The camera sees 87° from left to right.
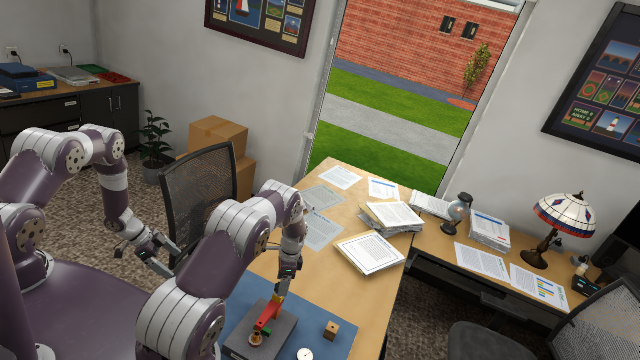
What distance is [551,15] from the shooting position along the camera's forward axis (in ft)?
5.868

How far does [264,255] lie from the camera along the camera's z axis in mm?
1492

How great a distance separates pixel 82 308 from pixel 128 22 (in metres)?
3.000

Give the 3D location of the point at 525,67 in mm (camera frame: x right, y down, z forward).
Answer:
(1170, -641, 1916)

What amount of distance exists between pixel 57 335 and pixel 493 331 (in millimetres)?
1801

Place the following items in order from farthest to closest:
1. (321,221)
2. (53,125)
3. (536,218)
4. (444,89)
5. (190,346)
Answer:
(444,89) → (53,125) → (536,218) → (321,221) → (190,346)

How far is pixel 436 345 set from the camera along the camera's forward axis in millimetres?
2196

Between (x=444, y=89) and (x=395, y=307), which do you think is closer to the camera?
(x=395, y=307)

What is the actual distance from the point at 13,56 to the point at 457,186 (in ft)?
11.207

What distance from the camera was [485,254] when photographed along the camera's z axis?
1.908m

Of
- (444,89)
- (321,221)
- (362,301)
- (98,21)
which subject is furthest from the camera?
(444,89)

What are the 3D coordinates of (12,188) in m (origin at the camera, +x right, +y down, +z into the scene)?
(-0.531, 0.015, 0.581)

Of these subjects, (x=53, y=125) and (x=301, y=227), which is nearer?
(x=301, y=227)

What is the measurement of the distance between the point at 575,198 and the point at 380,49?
20.928 meters

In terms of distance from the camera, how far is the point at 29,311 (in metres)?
0.580

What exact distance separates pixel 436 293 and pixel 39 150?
2.629m

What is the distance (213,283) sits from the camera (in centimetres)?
51.1

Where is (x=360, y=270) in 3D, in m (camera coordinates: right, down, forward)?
(0.183, 0.409, 1.520)

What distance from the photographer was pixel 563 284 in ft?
6.018

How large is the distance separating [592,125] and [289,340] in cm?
198.3

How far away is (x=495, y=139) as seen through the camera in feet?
6.936

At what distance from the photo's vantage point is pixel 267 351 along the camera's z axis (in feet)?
3.454

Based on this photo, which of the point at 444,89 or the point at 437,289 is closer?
the point at 437,289
